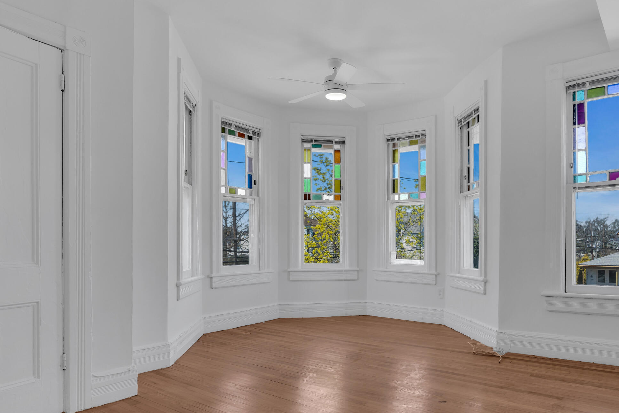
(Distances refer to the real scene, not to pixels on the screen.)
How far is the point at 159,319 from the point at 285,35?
270 cm

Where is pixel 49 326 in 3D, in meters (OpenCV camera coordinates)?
(-1.48, 0.70, 2.77)

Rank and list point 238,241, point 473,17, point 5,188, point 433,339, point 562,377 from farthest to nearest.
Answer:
point 238,241 → point 433,339 → point 473,17 → point 562,377 → point 5,188

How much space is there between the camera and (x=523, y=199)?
397 centimetres

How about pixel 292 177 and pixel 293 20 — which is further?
pixel 292 177

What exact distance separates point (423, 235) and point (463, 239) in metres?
0.75

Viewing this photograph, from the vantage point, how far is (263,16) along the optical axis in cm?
399

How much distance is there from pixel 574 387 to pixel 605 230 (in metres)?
1.44

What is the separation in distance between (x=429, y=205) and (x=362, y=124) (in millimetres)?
1575

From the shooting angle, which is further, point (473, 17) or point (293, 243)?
point (293, 243)

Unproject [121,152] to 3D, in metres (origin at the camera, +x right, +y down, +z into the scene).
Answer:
(-1.20, -0.34, 3.16)

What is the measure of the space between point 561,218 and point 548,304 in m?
0.78

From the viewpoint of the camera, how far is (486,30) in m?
3.98

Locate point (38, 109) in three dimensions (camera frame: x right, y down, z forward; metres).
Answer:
(-1.50, -0.53, 2.81)

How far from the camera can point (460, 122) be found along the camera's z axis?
210 inches

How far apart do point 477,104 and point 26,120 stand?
3968mm

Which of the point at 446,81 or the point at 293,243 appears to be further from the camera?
the point at 293,243

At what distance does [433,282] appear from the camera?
557 centimetres

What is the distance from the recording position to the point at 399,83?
207 inches

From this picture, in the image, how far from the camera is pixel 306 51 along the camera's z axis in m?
4.56

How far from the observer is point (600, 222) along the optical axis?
365cm

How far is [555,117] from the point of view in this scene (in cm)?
388

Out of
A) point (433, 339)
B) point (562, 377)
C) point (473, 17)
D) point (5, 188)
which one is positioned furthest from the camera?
point (433, 339)
